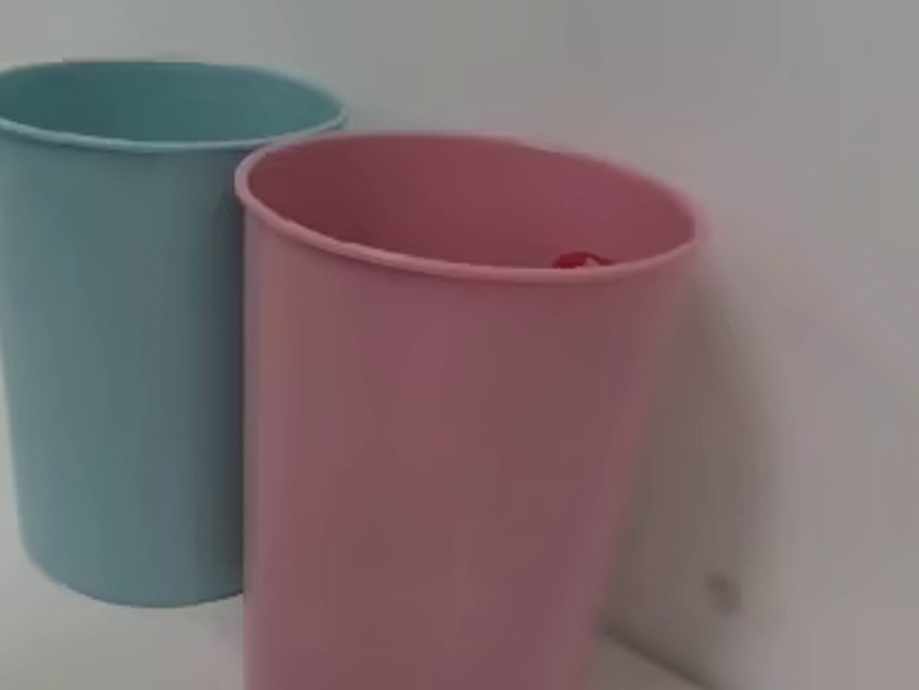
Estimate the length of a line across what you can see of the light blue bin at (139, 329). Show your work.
True size ≈ 26.6 cm
Opposite edges: (155, 63), (155, 606)
Apparent size = 606 − 63 = 543 px
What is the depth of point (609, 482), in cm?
38.6
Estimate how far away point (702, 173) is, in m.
0.43
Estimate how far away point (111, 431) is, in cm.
47.8
